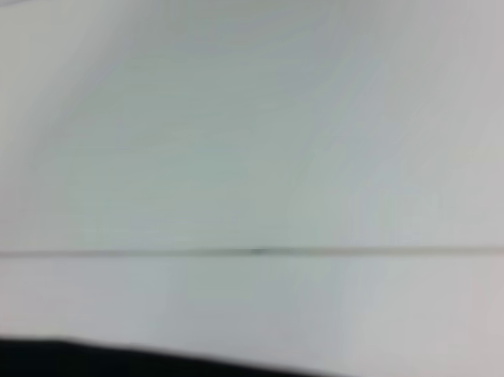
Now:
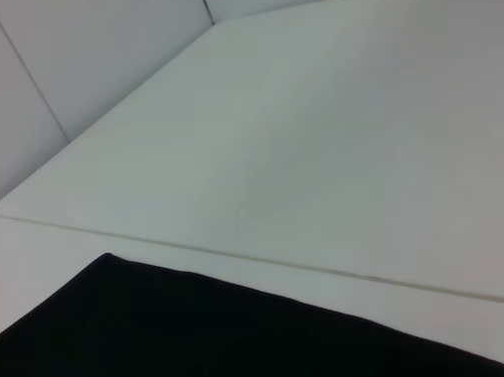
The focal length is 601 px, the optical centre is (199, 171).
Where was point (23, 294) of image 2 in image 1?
out of view
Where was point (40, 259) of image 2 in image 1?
out of view
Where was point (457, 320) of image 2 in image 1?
[182, 275]
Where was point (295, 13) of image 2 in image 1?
[51, 1]
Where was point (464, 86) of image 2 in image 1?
[198, 59]
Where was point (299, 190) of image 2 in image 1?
[46, 175]
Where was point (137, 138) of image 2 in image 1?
out of view
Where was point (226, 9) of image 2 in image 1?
out of view
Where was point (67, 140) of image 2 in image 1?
out of view
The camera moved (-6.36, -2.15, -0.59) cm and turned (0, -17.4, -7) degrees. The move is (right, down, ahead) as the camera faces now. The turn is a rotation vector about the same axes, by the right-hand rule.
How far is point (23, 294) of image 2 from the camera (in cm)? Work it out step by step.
In image 1: out of view, so can't triangulate
Depth by eye ≈ 62.5 cm
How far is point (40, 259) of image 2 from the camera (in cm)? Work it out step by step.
In image 1: out of view, so can't triangulate
Depth by eye ≈ 67.6 cm
